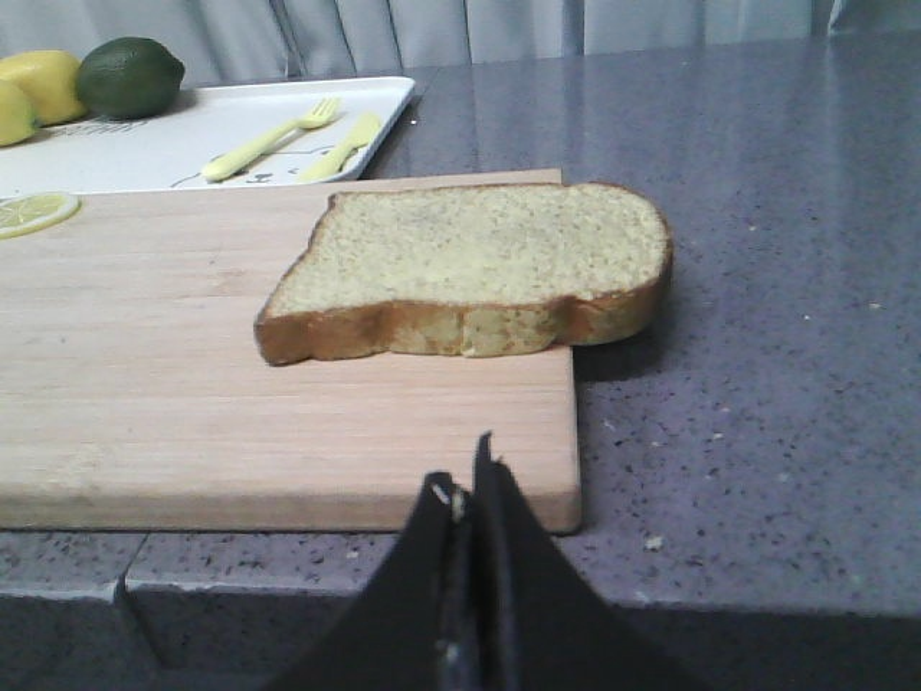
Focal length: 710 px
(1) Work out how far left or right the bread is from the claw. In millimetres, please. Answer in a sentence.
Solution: The lateral offset of the bread from the gripper fingertips is 3 millimeters to the right.
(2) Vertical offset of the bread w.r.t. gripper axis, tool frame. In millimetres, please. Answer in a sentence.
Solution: In the tool frame, the bread's up/down displacement from the approach line is 3 millimeters up.
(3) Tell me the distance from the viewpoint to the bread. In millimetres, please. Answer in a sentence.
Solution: The distance between the camera and the bread comes out to 256 millimeters.
